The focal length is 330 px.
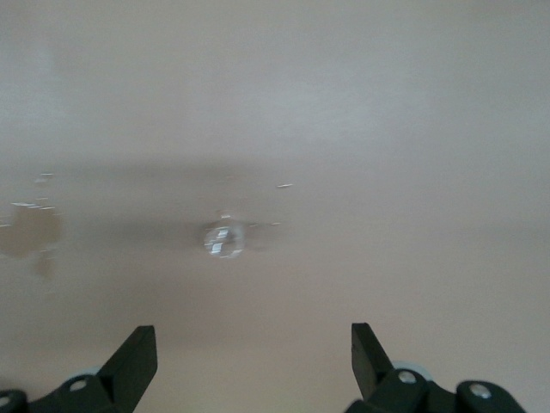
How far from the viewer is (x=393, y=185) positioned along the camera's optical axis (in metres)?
0.562

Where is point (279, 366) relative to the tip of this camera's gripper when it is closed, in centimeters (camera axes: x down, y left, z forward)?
(23.8, -1.6, 45.8)

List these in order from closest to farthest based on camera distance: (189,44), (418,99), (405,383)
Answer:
(405,383) → (189,44) → (418,99)

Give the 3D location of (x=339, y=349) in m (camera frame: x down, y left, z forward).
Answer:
(0.266, -0.116, 0.621)

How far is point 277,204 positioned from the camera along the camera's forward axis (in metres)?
0.559

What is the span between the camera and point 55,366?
601 mm

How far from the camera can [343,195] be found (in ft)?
1.843

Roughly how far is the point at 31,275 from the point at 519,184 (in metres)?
0.856

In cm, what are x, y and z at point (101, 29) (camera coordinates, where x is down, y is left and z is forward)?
(-26.6, 26.2, 49.2)

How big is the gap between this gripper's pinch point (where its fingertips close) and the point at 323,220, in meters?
0.416

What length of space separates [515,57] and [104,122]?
2.172 feet

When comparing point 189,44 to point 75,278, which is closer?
point 189,44

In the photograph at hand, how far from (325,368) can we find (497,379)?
34.8 cm

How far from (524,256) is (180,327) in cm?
63.7

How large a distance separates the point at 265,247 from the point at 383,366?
46.3cm

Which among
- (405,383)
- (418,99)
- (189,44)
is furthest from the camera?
(418,99)

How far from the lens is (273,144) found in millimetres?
539

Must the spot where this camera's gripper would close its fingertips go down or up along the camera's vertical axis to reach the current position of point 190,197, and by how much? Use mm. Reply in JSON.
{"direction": "up", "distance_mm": 77}

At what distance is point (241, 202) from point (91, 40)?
33.4cm

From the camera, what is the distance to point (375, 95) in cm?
53.1

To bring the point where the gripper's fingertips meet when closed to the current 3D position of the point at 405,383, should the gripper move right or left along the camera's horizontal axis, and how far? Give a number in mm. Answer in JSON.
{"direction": "right", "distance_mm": 50}

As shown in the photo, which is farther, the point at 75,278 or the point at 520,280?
the point at 520,280

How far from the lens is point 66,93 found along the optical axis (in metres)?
0.508

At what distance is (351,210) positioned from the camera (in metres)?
0.567

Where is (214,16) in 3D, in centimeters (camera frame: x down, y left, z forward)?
(-28.7, 9.4, 49.6)

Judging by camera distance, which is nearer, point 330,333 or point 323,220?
point 323,220

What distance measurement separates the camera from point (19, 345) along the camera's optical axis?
1.933ft
